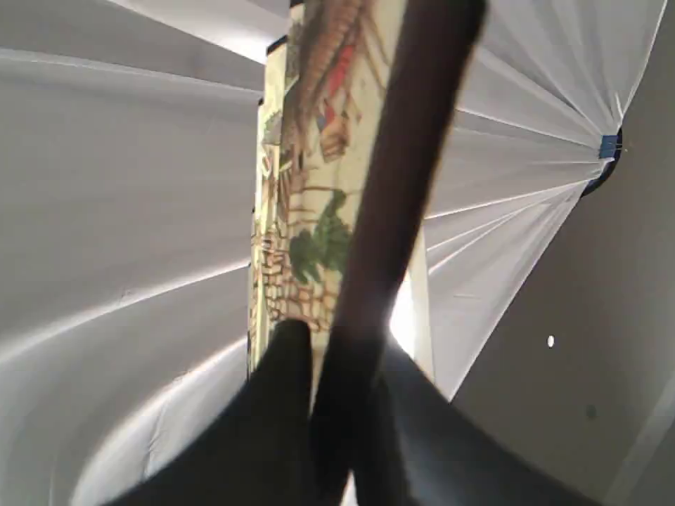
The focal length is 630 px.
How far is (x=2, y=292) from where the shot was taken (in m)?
1.414

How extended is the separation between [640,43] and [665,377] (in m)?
2.546

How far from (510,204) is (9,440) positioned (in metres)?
1.413

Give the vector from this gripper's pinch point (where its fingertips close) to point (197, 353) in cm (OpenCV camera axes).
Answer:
(-35.8, 23.5, 151.0)

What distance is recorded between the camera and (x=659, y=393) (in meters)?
3.445

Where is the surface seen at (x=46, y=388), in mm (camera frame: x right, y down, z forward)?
(-727, 337, 1601)

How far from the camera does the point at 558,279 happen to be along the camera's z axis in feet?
11.791

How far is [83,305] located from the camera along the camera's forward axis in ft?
4.862

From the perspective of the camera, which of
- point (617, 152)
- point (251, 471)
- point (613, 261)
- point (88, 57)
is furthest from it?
point (613, 261)

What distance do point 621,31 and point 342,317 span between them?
57.14 inches

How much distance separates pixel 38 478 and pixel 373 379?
1969 mm

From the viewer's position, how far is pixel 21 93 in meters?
1.183

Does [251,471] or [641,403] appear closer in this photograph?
[251,471]

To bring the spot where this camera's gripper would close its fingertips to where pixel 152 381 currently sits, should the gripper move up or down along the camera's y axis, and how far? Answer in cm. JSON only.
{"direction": "down", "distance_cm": 30.9}

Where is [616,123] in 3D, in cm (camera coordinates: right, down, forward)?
(63.7, -29.8, 146.0)

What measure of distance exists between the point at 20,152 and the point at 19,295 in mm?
356

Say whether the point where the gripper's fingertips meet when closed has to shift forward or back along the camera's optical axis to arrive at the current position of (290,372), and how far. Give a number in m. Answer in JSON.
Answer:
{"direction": "back", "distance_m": 0.027}

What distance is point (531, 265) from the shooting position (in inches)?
65.85

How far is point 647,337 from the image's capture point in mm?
3394

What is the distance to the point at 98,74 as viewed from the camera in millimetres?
1194

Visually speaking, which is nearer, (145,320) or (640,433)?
(145,320)

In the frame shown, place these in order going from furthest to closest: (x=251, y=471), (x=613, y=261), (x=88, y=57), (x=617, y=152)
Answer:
(x=613, y=261) > (x=617, y=152) > (x=88, y=57) > (x=251, y=471)

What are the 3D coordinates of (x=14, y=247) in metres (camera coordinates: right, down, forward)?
(-0.697, -0.012, 1.361)

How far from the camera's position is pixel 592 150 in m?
1.488

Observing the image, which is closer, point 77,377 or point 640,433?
point 77,377

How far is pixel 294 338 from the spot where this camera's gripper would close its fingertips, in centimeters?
1.7

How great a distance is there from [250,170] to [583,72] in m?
0.749
